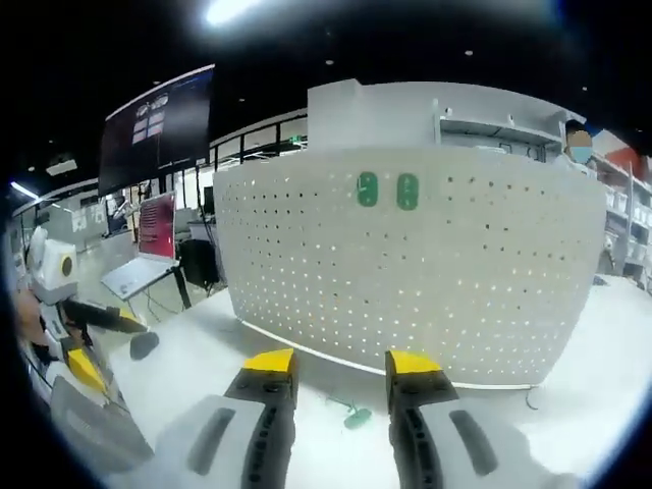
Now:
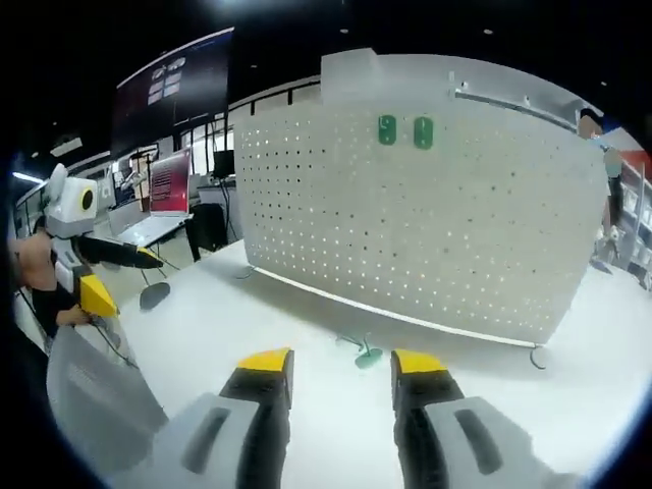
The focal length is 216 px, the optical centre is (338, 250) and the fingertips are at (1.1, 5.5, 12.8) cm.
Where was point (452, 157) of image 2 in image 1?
[438, 215]
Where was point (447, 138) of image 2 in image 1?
[432, 195]
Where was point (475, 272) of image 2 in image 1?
[466, 329]
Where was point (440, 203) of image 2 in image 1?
[426, 264]
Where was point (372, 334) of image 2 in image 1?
[360, 395]
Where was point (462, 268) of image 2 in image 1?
[452, 326]
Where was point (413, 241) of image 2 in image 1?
[399, 297]
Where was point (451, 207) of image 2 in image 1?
[438, 267]
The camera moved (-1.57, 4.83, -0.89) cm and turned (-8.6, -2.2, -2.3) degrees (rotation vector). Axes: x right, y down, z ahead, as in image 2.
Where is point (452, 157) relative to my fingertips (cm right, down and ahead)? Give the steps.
Match in image 1: (438, 215)
Lens distortion: too large to triangulate
Depth ≈ 23.6 cm
Right of the camera ≈ 14.9 cm
Down from the camera ≈ -12.2 cm
From the fingertips = (right, down, depth) − fingertips = (14.9, -12.2, 23.6) − (1.1, 5.5, 12.8) = (13.8, -17.7, 10.8) cm
Would the fingertips close on that exact spot? no
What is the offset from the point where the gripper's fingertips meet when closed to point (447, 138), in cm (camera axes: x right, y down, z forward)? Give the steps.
Match in image 1: (432, 195)
Lens distortion: too large to triangulate
Depth ≈ 22.8 cm
Right of the camera ≈ 14.2 cm
Down from the camera ≈ -14.6 cm
From the fingertips = (right, down, depth) − fingertips = (14.2, -14.6, 22.8) − (1.1, 5.5, 12.8) = (13.1, -20.1, 10.0) cm
Would the fingertips close on that exact spot? no
